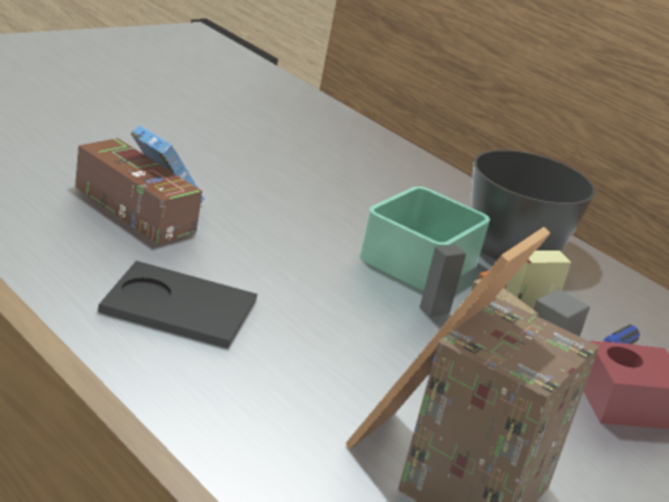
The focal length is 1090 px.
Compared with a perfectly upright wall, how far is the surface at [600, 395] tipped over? About 0°
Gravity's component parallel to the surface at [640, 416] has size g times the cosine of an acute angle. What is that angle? About 0°
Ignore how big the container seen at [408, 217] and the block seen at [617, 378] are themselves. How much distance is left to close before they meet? About 17 centimetres
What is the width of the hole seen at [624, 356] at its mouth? About 3 centimetres
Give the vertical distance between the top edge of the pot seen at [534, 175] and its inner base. About 8 centimetres
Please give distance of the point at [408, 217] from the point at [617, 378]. About 34 centimetres
